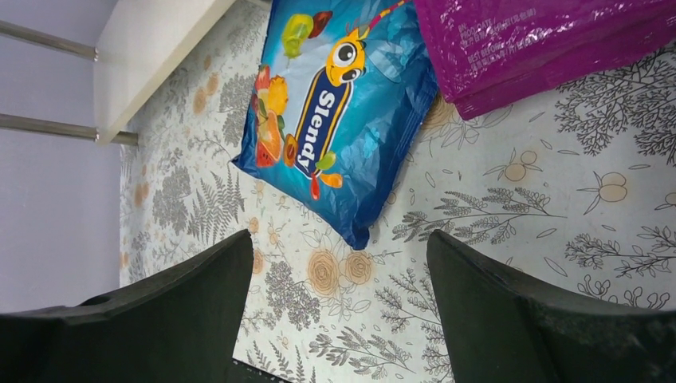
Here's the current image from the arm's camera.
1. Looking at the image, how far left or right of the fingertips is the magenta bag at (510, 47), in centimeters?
right: 7.5 cm
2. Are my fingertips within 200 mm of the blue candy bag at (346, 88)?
yes
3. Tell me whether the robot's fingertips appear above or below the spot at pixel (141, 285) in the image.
above
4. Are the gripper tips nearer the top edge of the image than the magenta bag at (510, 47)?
no
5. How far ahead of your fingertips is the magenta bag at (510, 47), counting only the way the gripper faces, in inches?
2.5 in
